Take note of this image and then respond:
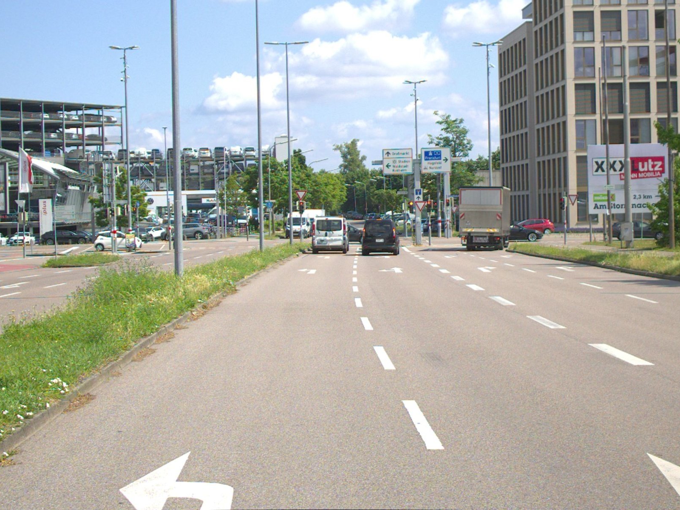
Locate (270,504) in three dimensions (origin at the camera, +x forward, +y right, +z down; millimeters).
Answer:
(8315, -400, 1412)

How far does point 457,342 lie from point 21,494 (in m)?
12.0

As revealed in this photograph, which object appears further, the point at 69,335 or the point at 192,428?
the point at 69,335

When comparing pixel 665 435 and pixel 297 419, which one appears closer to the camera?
pixel 665 435

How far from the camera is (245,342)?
19800mm

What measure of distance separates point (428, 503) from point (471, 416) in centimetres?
408

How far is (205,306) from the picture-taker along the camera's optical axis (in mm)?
25332

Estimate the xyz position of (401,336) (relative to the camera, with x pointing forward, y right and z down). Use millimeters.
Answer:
(21209, 903, 1185)

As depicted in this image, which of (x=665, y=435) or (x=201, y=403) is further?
(x=201, y=403)

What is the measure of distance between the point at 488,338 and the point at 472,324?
267 cm

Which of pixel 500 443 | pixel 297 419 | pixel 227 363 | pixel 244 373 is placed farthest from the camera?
pixel 227 363

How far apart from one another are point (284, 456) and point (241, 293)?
2306 centimetres

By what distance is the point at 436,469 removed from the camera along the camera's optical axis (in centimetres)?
956

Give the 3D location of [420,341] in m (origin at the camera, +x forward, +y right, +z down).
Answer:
(20.33, 1.13, 1.20)

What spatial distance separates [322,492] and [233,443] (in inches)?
81.6

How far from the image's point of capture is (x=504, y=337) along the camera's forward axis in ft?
68.3

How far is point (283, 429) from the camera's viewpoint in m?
11.4

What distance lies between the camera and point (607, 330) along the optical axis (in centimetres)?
2266

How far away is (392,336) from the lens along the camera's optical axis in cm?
2110

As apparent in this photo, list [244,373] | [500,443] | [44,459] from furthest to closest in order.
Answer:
[244,373] > [500,443] > [44,459]

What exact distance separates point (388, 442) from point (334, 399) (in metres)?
2.85

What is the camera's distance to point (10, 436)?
9737 millimetres

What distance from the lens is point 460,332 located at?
71.9 feet
